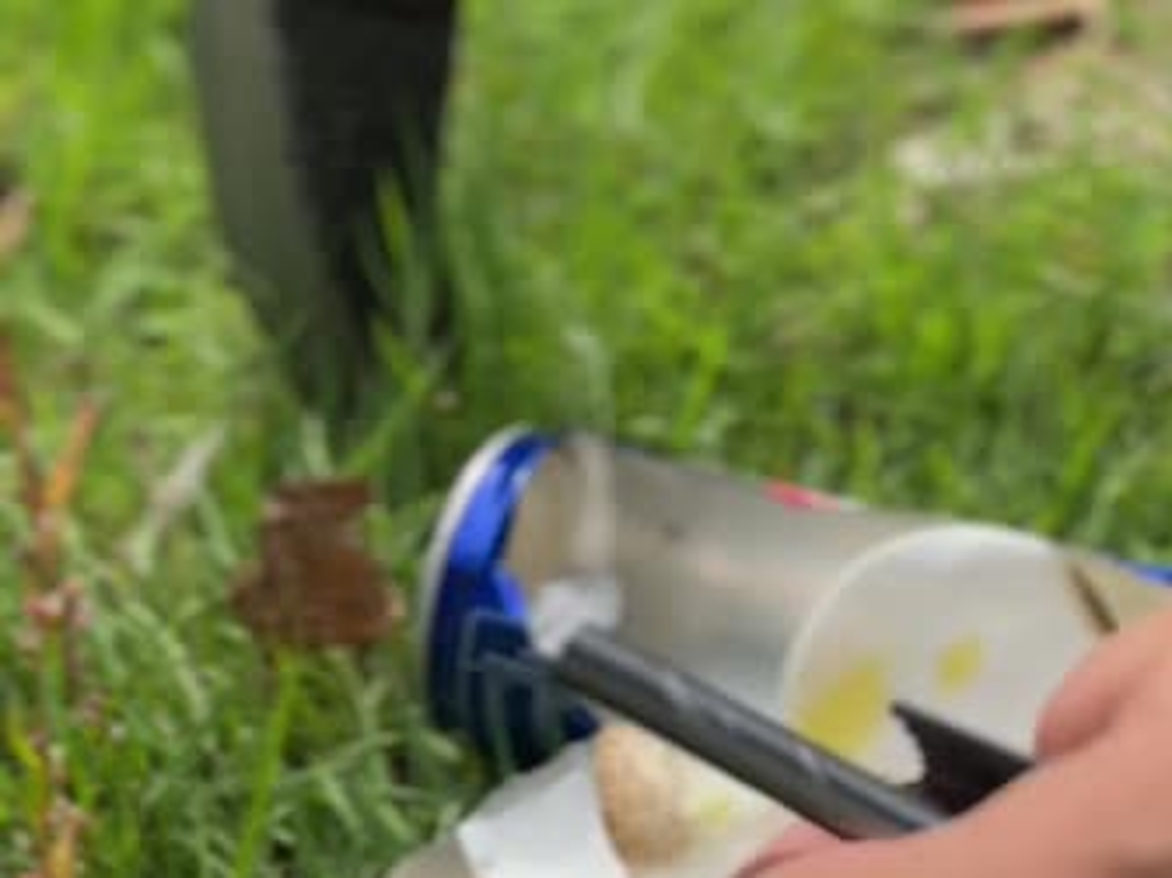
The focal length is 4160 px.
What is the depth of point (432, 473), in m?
0.868
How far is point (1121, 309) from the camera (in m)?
0.928
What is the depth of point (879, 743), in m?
0.724
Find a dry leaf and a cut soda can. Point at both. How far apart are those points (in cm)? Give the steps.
Dry leaf: pixel (316, 571), depth ≈ 79.3 cm
Cut soda can: pixel (641, 578), depth ≈ 78.7 cm
Gap across the image ≈ 6.2 cm
Depth gap = 79.3 - 78.7 = 0.6 cm
Total distance = sqrt(gap across the image^2 + depth gap^2) = sqrt(6.2^2 + 0.6^2) = 6.2 cm
